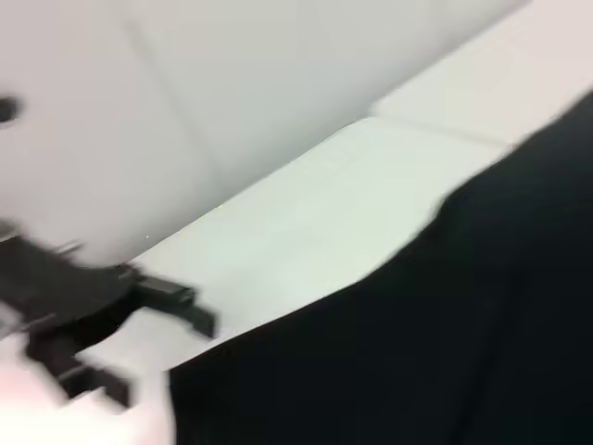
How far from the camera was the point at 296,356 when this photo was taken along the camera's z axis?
0.408 meters

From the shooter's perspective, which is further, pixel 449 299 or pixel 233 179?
pixel 233 179

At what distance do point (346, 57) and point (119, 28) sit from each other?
0.291 m

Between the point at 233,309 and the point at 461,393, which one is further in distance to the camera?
the point at 233,309

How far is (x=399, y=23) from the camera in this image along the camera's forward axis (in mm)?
765

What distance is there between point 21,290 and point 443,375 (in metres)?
0.266

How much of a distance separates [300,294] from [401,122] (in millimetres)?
286

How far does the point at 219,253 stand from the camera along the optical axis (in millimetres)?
586

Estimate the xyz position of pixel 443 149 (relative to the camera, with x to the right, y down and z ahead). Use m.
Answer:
(0.144, -0.075, 0.573)

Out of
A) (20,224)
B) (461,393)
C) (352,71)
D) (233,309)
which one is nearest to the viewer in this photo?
(461,393)

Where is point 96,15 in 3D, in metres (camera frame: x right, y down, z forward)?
(-0.218, -0.222, 0.603)

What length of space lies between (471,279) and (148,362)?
0.275 metres

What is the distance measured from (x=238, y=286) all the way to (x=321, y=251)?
0.084 metres

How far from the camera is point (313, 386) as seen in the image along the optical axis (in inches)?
14.87

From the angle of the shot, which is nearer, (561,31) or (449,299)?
(449,299)

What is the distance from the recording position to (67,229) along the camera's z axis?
66.7 centimetres

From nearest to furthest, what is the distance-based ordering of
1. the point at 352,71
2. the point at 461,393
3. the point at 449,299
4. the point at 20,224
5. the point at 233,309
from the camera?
the point at 461,393
the point at 449,299
the point at 233,309
the point at 20,224
the point at 352,71

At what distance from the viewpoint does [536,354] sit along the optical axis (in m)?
0.327

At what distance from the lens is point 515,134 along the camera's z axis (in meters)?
0.539

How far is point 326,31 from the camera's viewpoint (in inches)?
28.55

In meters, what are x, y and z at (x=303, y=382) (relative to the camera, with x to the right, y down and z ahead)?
(0.001, 0.108, 0.385)

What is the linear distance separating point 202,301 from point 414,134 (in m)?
0.295

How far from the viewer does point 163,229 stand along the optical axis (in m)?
0.727
